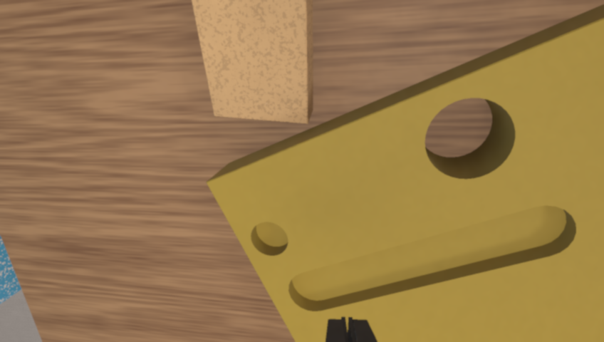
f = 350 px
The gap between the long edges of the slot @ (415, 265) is 3 centimetres.
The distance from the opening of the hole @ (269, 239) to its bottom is 1 centimetre.
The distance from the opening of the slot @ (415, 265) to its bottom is 1 centimetre.
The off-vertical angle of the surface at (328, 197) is 90°.
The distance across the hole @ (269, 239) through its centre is 2 centimetres.
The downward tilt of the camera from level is 67°.
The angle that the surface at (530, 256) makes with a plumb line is 1°.
